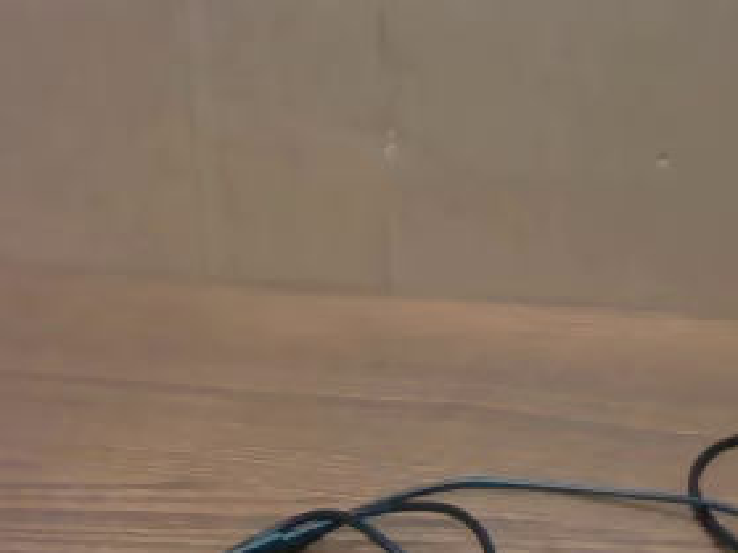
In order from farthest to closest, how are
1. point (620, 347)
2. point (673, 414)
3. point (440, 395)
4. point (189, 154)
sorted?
1. point (189, 154)
2. point (620, 347)
3. point (440, 395)
4. point (673, 414)

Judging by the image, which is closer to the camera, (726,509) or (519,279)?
(726,509)

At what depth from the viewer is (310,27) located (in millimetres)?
614

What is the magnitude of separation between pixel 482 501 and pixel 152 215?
392 mm

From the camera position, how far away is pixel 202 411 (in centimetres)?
51.3

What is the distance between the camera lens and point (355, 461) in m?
0.455

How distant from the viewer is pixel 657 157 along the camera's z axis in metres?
0.569

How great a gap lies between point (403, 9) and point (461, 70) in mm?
56

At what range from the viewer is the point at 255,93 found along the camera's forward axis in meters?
0.641

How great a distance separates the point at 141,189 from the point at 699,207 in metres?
0.419

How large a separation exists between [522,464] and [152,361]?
0.261 m

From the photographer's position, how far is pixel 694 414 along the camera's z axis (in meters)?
0.474

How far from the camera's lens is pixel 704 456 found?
16.88 inches

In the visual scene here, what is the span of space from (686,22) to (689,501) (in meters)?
0.311

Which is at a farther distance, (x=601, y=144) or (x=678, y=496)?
(x=601, y=144)

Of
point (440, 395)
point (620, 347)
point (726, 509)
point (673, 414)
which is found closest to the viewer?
point (726, 509)

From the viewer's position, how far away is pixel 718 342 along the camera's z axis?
1.817 feet

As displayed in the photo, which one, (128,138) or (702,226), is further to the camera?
(128,138)

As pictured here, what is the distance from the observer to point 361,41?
606 millimetres

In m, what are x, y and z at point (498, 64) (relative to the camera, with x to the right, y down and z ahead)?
(0.089, -0.143, 0.583)

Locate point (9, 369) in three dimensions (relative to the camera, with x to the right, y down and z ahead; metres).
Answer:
(-0.227, 0.060, 0.579)

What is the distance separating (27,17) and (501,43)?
0.351 m

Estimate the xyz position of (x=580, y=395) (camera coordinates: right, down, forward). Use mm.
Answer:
(128, 71, 502)
